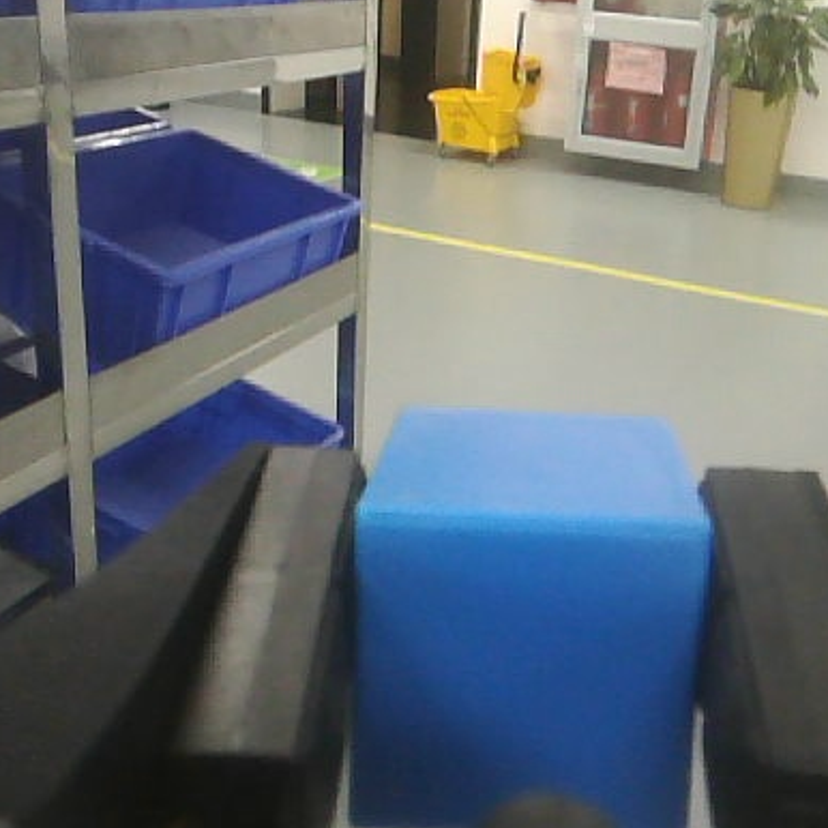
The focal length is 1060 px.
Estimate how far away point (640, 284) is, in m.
3.48
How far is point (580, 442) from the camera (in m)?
0.12
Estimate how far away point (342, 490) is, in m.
0.10
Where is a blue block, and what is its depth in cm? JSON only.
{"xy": [537, 545], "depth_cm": 9.7}
